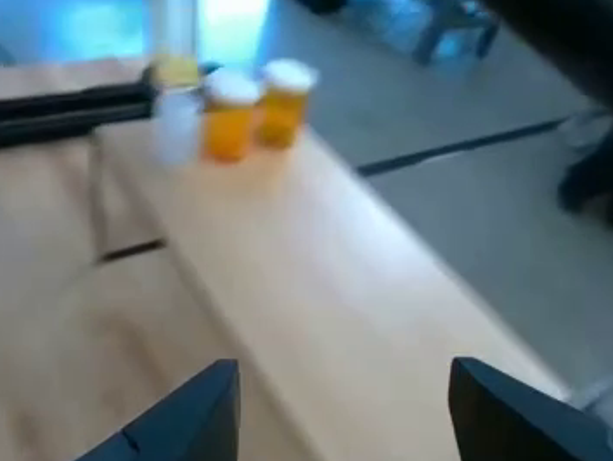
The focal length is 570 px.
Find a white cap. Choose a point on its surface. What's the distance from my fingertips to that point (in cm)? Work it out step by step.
Where the fingertips would meet: pixel (360, 388), depth ≈ 10.9 cm
White cap: pixel (232, 89), depth ≈ 44.6 cm
Ahead = object depth - fingertip depth = 44.6 - 10.9 = 33.7 cm
Right of the fingertips ≈ -6.8 cm
Down from the fingertips ≈ -17.9 cm
Distance = √(ahead² + right² + down²) = √(33.7² + (-6.8)² + (-17.9)²) = 38.8 cm
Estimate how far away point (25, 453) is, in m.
0.422
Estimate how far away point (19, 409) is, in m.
0.443
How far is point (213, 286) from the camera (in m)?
0.386
